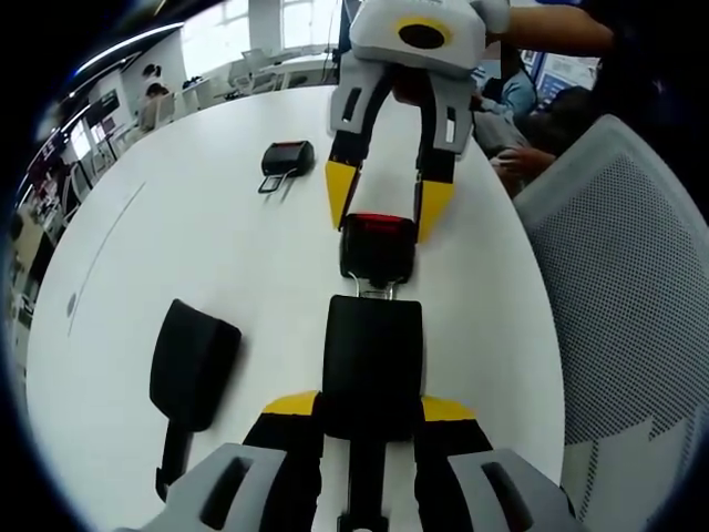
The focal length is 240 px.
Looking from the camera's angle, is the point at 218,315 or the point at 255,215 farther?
the point at 255,215

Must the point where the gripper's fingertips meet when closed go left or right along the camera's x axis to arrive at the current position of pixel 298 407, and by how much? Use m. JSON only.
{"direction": "left", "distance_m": 0.032}

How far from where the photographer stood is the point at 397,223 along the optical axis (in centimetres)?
15.8

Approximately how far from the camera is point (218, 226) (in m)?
0.192

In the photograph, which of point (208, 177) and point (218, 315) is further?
point (208, 177)

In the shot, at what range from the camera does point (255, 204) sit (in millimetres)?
207

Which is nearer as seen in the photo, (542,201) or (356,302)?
(356,302)

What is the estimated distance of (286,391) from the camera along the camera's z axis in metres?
0.129

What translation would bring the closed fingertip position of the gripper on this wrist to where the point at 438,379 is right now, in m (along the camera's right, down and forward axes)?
(0.044, 0.002, 0.021)

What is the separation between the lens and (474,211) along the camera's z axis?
0.701 feet

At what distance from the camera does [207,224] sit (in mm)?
194

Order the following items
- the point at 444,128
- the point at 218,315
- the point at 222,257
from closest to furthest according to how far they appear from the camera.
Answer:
the point at 444,128, the point at 218,315, the point at 222,257

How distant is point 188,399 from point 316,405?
83 mm

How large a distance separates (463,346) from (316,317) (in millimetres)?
103

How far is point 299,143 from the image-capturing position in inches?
8.54

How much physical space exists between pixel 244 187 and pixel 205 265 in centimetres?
10.4

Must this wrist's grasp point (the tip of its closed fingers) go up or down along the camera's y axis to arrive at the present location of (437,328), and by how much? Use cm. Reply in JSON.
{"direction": "up", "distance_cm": 2.8}

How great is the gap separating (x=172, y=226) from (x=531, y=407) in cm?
38.3

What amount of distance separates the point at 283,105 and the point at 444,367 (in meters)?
0.545

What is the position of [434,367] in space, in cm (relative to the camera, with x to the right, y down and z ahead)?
(4.6, 5.4, 14.0)

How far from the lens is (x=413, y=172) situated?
240 mm

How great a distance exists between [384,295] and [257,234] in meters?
0.122

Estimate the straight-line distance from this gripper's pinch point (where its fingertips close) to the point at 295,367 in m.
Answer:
0.052

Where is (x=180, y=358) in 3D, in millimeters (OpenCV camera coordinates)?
(-112, 45, 105)

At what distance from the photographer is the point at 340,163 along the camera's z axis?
0.144 m

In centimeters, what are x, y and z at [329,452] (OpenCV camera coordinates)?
(-2.0, 10.0, 11.2)

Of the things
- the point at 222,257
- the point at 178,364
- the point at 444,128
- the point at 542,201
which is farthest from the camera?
the point at 542,201
